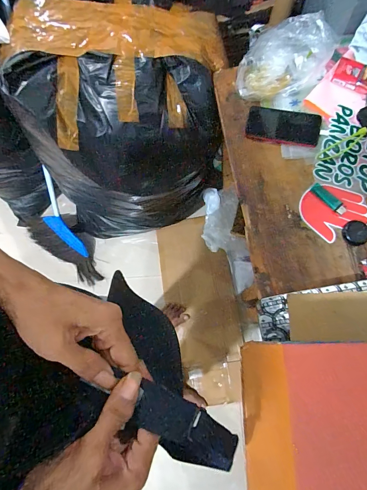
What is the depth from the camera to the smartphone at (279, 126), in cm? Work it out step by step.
Edge pixels: (246, 122), (319, 132)
Actual size across the view ≈ 15.8 cm
Size in the image = √((319 - 246)² + (132 - 122)²) = 74 px
Focal length ≈ 290 px
Distance from the camera = focal length · actual size / size in the image = 290 · 15.8 / 74 = 61.9 cm
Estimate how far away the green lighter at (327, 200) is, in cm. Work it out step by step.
Edge pixels: (312, 185), (344, 212)
Actual size across the view ≈ 8.1 cm
Size in the image = √((344 - 312)² + (212 - 185)²) = 42 px
Distance from the camera = focal length · actual size / size in the image = 290 · 8.1 / 42 = 55.9 cm
